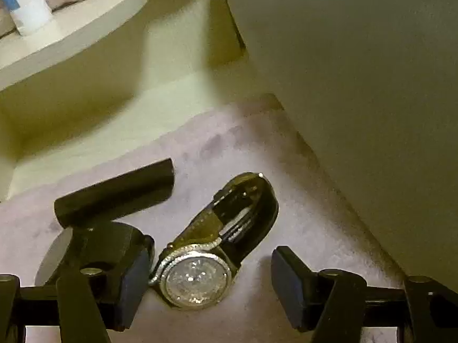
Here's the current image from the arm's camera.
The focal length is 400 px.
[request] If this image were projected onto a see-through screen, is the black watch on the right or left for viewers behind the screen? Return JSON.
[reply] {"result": "right"}
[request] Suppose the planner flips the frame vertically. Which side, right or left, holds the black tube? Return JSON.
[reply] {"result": "left"}
